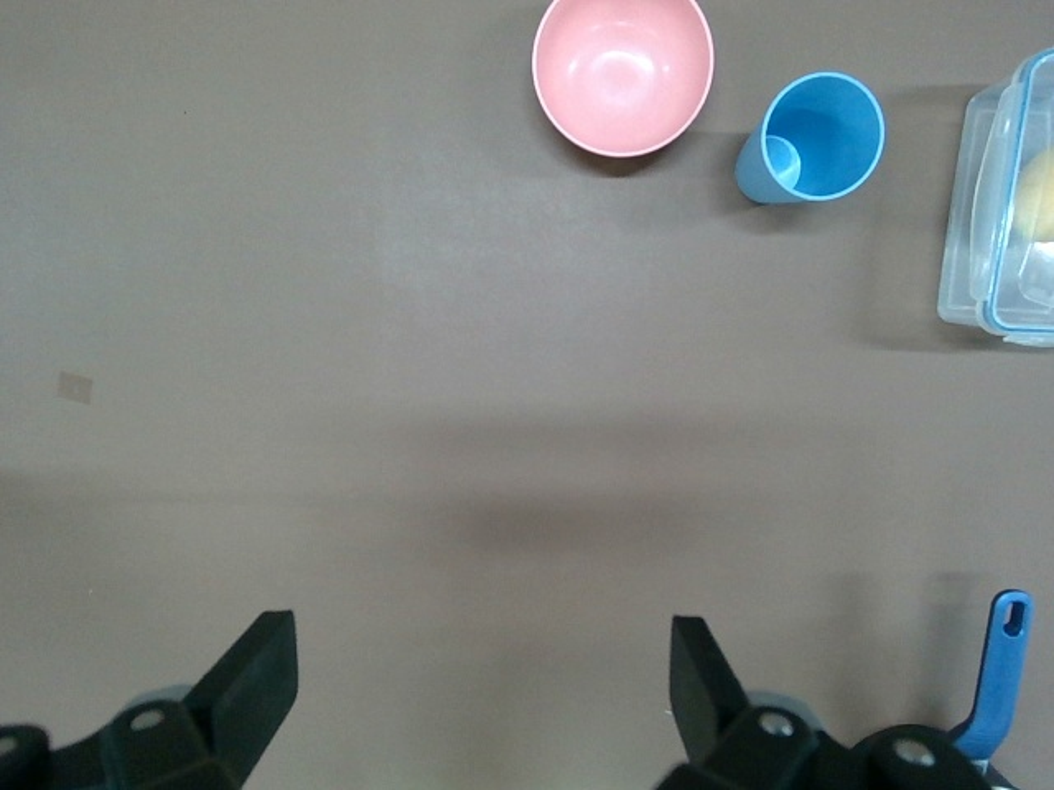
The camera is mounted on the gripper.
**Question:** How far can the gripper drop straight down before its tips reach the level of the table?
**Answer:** I'd estimate 40.2cm.

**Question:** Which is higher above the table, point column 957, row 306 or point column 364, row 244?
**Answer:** It's point column 957, row 306.

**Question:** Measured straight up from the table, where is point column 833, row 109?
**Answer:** It's 7.5cm up.

